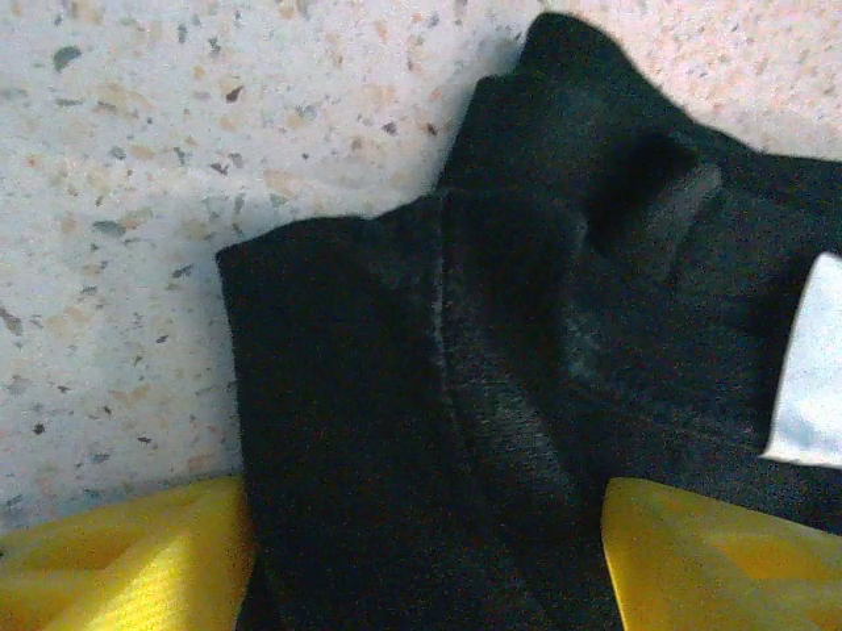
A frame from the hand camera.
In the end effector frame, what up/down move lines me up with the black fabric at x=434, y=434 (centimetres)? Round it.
up: 2 centimeters
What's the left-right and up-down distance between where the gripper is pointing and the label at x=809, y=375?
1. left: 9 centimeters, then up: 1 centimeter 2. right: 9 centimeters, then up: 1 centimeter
2
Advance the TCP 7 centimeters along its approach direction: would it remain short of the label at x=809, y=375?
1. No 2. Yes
1
